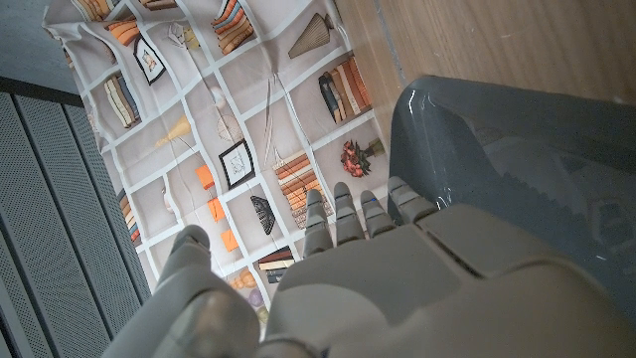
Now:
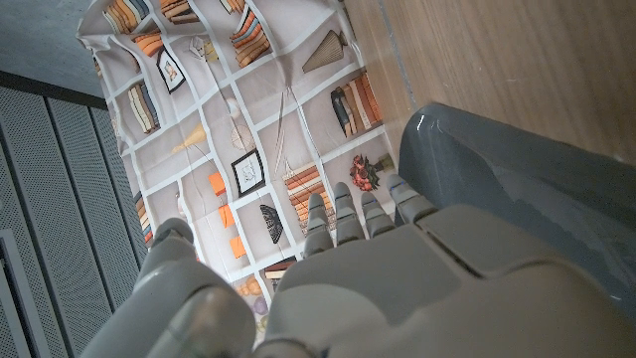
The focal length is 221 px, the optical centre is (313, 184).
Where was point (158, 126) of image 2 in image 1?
[139, 120]
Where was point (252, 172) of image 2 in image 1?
[241, 163]
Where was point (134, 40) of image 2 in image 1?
[107, 28]
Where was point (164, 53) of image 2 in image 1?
[141, 41]
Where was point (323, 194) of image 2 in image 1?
[316, 183]
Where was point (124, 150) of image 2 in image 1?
[104, 147]
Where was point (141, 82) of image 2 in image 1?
[118, 73]
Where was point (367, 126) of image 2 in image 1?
[356, 111]
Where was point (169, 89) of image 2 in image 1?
[149, 80]
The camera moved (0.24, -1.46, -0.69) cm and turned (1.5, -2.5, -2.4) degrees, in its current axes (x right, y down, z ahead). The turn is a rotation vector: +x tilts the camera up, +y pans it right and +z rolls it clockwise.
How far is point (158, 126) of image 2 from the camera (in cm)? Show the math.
In image 1: (139, 120)
Lens distortion: small
Corrected for the turn = (139, 120) rotated by (-1.5, 2.5, 2.4) degrees = (158, 121)
Shift in y = 121 - 126 = -5 px, too small to triangulate
Depth by eye ≈ 75.1 cm
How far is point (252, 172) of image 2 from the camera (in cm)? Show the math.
In image 1: (241, 163)
Lens distortion: small
Corrected for the turn = (241, 163) rotated by (-1.5, 2.5, 2.4) degrees = (252, 166)
Shift in y = 166 - 172 = -6 px, too small to triangulate
Depth by eye ≈ 67.0 cm
